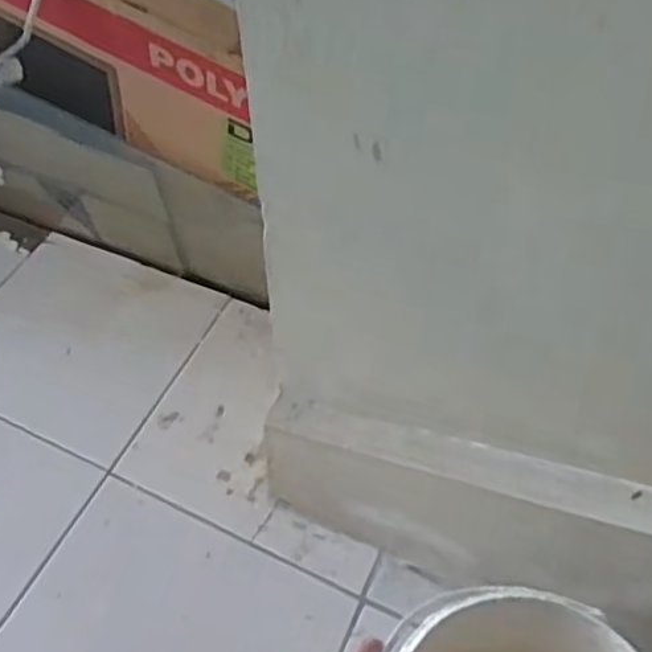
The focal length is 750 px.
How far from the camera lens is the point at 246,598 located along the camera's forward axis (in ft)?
2.46

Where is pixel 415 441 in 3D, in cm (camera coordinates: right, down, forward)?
(7.5, 9.7, 65.1)

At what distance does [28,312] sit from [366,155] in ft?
2.34

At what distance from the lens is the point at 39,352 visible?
3.161 ft

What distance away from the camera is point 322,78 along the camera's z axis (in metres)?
0.41

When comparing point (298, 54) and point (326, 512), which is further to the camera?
point (326, 512)

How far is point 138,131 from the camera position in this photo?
0.81 metres

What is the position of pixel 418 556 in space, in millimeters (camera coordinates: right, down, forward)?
(86, 215, 727)

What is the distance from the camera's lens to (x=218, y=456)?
0.83m

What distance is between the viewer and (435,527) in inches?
27.33

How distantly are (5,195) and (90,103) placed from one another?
0.27 metres

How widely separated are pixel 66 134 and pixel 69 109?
0.04 metres

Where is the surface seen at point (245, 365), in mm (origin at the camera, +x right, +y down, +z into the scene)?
(-98, 47, 904)

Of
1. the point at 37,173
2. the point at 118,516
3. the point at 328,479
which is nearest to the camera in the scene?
the point at 328,479

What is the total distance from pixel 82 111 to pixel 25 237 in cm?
27.2

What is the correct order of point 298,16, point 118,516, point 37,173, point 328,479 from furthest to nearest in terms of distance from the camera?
point 37,173
point 118,516
point 328,479
point 298,16

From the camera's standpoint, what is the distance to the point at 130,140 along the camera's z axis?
838 mm

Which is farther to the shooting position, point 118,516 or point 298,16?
point 118,516

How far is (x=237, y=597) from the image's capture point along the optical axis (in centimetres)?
75.0

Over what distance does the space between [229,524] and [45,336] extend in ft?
1.27

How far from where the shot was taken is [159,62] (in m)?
0.70

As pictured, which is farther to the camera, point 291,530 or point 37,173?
point 37,173

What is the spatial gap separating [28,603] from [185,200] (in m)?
0.47
